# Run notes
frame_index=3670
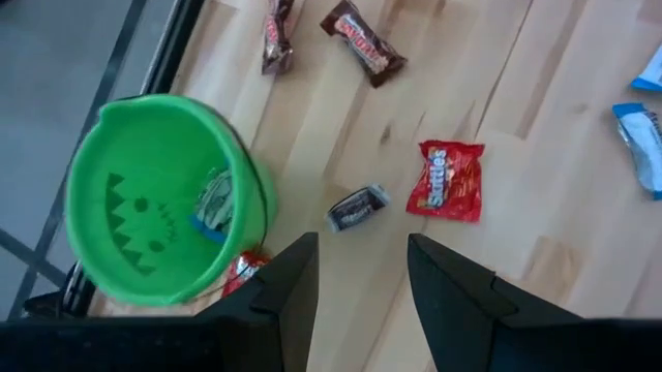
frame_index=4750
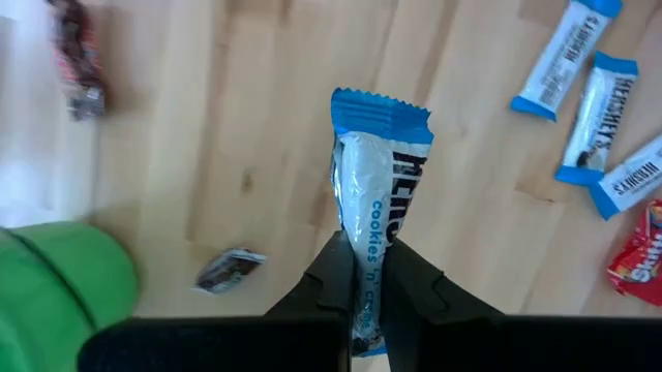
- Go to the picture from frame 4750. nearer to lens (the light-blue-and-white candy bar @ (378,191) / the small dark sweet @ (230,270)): the light-blue-and-white candy bar
